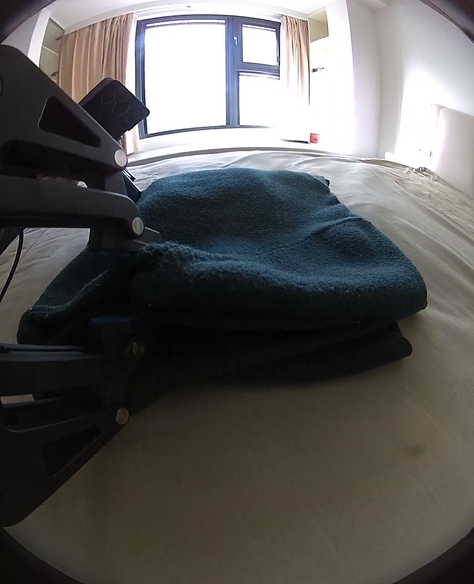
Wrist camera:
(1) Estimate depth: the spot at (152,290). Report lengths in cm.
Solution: It's 8.3 centimeters away.
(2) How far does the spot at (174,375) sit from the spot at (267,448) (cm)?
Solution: It comes to 6.0 centimeters.
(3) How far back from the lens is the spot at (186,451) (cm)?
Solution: Estimated at 8.9 centimeters.
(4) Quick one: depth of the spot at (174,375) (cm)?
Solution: About 9.6 centimeters.
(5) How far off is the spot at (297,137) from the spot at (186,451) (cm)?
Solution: I get 280.9 centimeters.
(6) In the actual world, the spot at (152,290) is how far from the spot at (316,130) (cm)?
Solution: 280.0 centimeters
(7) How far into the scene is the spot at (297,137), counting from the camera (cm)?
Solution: 214.9 centimeters from the camera.
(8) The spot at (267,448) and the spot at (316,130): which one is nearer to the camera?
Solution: That's the spot at (267,448).
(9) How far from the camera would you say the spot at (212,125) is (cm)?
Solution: Looks like 195.6 centimeters.
